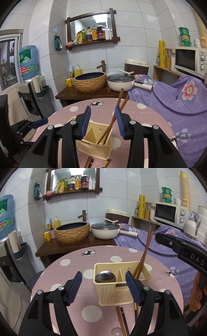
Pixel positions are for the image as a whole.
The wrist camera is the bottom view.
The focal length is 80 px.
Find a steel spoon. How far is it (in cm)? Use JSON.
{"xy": [105, 278], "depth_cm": 16.5}
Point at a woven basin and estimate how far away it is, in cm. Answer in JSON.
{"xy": [72, 234], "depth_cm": 61.9}
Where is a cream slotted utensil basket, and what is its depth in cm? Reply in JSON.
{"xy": [116, 295], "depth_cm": 19.5}
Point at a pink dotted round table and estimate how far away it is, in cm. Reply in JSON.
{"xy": [72, 271], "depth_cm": 39.4}
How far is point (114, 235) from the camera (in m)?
0.724
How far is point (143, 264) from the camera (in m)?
0.208
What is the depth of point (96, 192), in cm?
80.8
